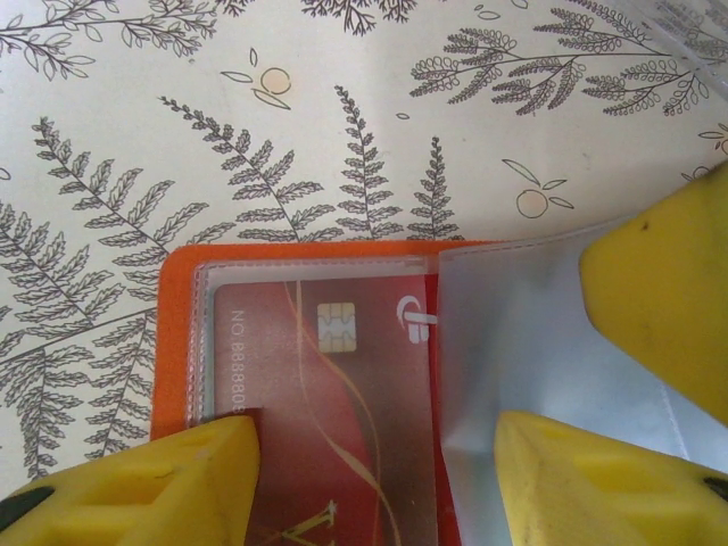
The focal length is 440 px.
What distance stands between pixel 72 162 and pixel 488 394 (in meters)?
0.111

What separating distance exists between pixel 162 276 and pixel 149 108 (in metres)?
0.042

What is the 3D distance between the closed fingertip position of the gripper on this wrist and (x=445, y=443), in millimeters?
17

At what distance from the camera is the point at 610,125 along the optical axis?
0.122m

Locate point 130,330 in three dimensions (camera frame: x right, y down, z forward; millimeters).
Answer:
(-55, 13, 101)

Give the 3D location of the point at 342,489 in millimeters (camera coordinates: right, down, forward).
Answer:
(-5, 47, 96)

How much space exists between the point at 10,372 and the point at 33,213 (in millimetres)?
36

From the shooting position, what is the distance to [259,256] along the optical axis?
0.345 feet

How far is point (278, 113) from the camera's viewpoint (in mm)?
112

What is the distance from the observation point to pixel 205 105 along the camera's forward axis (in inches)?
4.32

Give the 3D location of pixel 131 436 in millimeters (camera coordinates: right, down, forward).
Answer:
(-53, 37, 99)

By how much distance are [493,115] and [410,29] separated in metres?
0.032

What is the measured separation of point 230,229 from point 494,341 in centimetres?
6.7

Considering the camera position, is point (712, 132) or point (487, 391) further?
point (712, 132)

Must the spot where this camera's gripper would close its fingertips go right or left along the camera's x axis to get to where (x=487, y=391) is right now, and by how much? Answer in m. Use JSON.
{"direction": "right", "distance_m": 0.025}

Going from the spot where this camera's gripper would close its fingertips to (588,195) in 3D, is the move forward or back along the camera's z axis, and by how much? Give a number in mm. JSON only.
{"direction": "forward", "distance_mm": 25}

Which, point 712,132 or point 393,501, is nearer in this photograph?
point 393,501

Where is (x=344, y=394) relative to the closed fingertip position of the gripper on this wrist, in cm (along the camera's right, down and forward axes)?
(-0.7, -0.8, 0.4)

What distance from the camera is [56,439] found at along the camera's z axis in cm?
9.7

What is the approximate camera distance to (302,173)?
11.1cm

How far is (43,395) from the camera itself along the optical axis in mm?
98

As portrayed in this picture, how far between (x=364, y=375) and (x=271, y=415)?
22 millimetres

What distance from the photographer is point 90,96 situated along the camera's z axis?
0.107m

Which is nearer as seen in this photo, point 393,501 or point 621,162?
point 393,501

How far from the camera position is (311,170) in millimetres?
111
